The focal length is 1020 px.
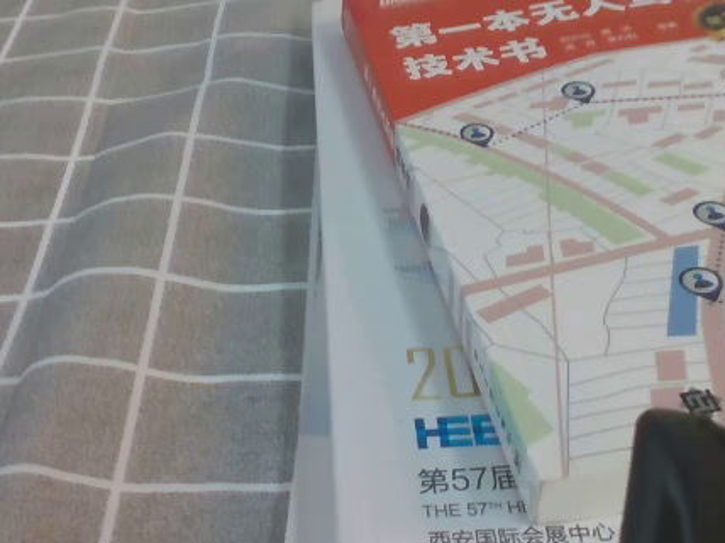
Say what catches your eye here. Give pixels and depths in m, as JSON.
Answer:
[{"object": "map-cover book", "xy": [595, 171], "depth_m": 0.311}]

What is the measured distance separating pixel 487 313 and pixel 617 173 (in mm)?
72

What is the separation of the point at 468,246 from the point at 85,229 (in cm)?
14.1

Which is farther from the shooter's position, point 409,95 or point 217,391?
point 409,95

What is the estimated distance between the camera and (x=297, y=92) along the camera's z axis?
0.41 metres

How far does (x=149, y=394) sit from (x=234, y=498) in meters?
0.05

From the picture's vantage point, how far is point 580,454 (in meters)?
0.23

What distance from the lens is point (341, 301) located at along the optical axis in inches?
11.75

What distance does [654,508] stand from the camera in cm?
10.9

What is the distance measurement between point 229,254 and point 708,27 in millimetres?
186

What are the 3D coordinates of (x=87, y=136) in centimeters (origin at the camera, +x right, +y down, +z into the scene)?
(-10.7, -5.3, 39.7)

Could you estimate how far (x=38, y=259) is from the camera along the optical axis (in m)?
0.34

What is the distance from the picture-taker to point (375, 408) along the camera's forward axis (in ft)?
0.88

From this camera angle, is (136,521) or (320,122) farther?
(320,122)

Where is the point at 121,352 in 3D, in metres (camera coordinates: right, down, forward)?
(-0.073, 0.025, 0.306)

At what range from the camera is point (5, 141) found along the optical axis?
39.9cm

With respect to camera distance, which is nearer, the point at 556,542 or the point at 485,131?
the point at 556,542

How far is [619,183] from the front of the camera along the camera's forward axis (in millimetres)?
306
